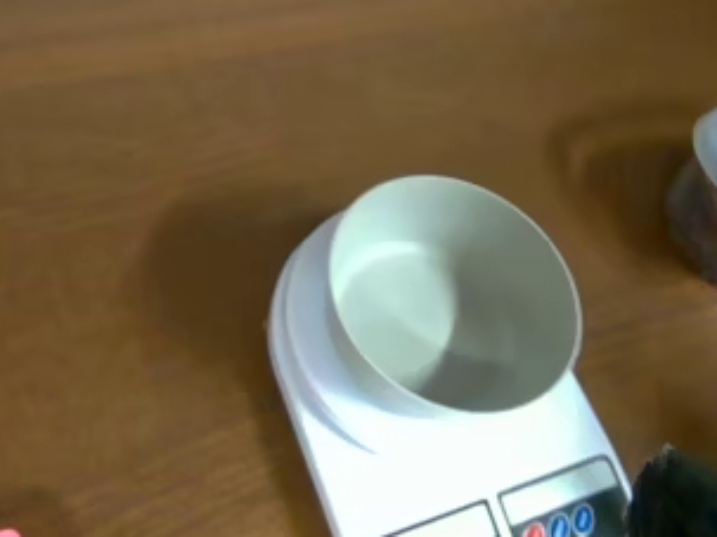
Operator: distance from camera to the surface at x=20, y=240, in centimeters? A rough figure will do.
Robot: 39 cm
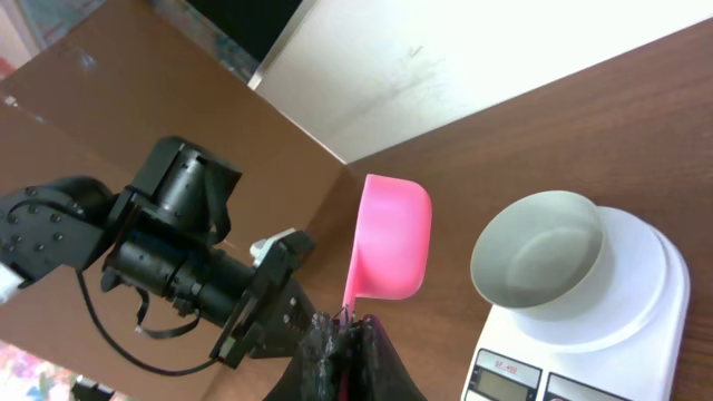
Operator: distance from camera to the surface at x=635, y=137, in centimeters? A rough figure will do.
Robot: 40 cm
